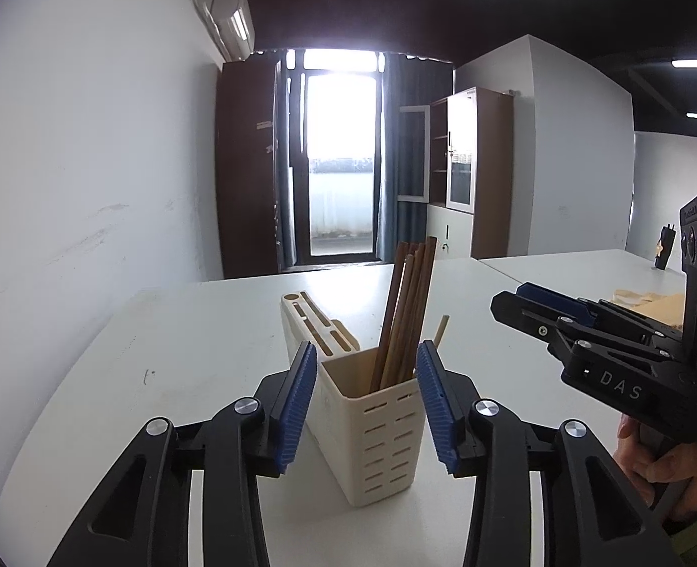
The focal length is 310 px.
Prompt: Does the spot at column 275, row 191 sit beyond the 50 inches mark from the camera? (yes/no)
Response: yes

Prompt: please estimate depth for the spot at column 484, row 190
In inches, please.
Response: Roughly 84.9 inches from the viewpoint.

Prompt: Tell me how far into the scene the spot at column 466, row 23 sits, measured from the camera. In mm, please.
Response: Its depth is about 1988 millimetres.

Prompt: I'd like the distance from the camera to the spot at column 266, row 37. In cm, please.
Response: That's 216.8 centimetres.

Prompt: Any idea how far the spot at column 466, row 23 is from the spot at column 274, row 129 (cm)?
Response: Approximately 216.5 centimetres.

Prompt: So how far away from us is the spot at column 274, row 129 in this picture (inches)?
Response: Maybe 76.1 inches.

